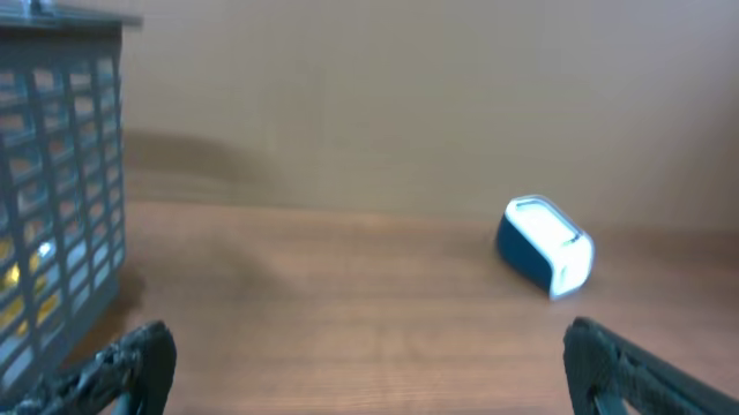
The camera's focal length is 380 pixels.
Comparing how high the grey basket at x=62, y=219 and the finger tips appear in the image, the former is higher.
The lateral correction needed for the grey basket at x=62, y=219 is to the left.
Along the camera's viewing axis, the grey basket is 274 millimetres out.
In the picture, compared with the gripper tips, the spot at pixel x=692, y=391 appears lower.
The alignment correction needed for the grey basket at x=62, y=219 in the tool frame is 226 millimetres to the left and 56 millimetres down.
